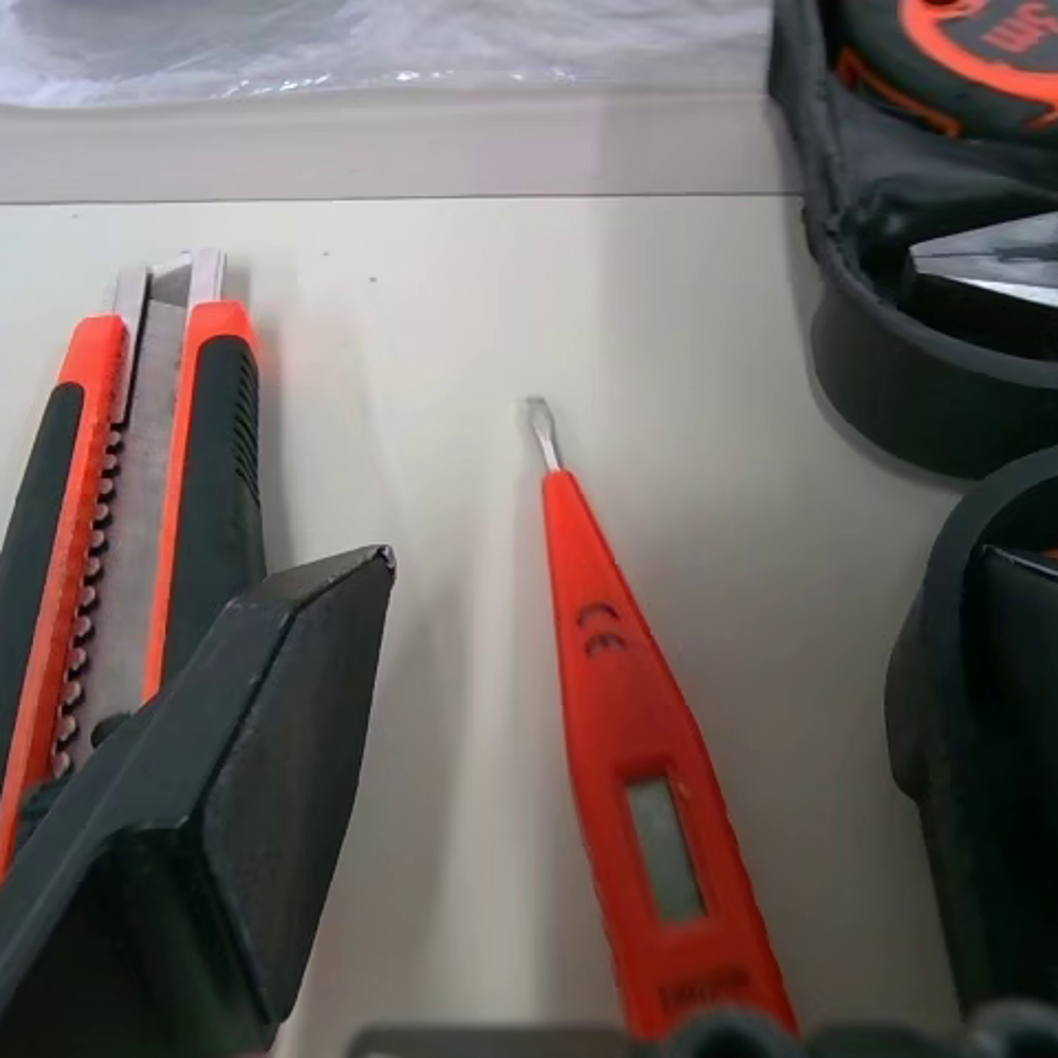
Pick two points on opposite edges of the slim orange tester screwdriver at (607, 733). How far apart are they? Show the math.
Actual span ≈ 1.6 cm
Edges: (564, 748), (688, 707)
Span in pixels = sqrt((688 - 564)^2 + (748 - 707)^2) = 131 px
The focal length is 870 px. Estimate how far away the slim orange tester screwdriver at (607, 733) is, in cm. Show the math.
Depth = focal length * actual span / span in pixels = 870 * 1.6 / 131 = 10.6 cm
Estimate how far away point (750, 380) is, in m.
0.157
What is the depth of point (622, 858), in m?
0.100
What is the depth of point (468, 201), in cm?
18.8
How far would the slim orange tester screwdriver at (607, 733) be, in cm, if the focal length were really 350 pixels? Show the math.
Depth = focal length * actual span / span in pixels = 350 * 1.6 / 131 = 4.3 cm
